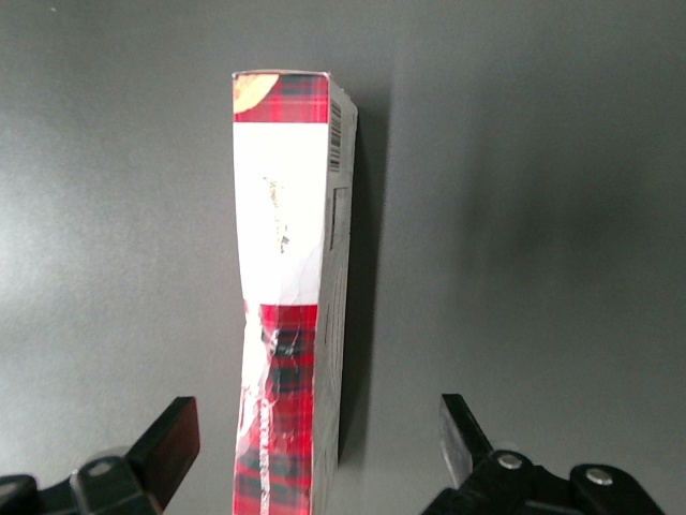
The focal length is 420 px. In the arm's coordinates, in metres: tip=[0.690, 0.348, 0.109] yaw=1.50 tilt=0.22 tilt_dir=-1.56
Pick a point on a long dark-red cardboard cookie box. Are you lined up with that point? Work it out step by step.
Long dark-red cardboard cookie box: pixel (286, 300)
Where the gripper would land: (363, 313)
Gap right in the picture ≈ -0.016 m
Gap up in the picture ≈ 0.034 m
Picture right, in the arm's axes = (cos(yaw), sin(yaw)) = (cos(1.50), sin(1.50)) = (0.071, 0.997)
Picture up, in the arm's axes = (-sin(yaw), cos(yaw)) = (-0.997, 0.071)
Move = gap right × picture right + gap up × picture up = -0.016 × (0.071, 0.997) + 0.034 × (-0.997, 0.071) = (-0.035, -0.014) m
New position = tip + move = (0.690, 0.348) + (-0.035, -0.014) = (0.655, 0.334) m
Distance to move = √((-0.035)² + (-0.014)²) = 0.038 m
Lined up (within 0.02 m)? 0.038 ≥ 0.02, so no
